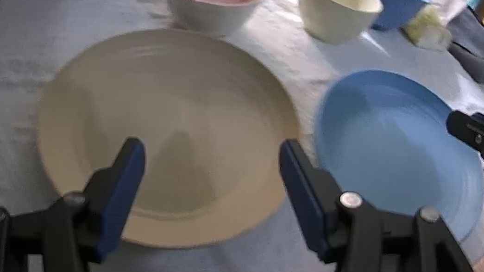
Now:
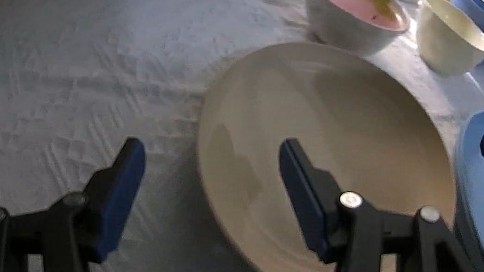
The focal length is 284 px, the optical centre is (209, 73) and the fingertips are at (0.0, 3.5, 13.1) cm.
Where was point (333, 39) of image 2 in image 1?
[185, 23]
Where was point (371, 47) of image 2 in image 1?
[225, 26]
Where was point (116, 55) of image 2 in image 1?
[8, 60]
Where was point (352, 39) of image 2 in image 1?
[198, 20]
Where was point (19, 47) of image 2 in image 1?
out of view
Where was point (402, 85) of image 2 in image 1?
[254, 56]
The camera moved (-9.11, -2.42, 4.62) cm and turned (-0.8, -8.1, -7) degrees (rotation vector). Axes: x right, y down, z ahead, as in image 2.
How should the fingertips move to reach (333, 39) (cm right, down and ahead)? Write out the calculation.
In image 1: (185, 23)
Lens distortion: too large to triangulate
Depth: about 24.3 cm
Right of the camera: about 11.4 cm
Down from the camera: about -3.2 cm
From the fingertips = (right, down, depth) - fingertips = (11.4, -3.2, 24.3) - (0.0, 3.5, 13.1) = (11.4, -6.7, 11.2) cm
Would the fingertips close on that exact spot? no
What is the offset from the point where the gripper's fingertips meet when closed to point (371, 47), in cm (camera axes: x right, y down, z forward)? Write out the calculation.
In image 1: (225, 26)
Lens distortion: too large to triangulate
Depth: about 23.2 cm
Right of the camera: about 15.1 cm
Down from the camera: about -2.4 cm
From the fingertips = (right, down, depth) - fingertips = (15.1, -2.4, 23.2) - (0.0, 3.5, 13.1) = (15.1, -5.9, 10.1) cm
Would the fingertips close on that exact spot? no
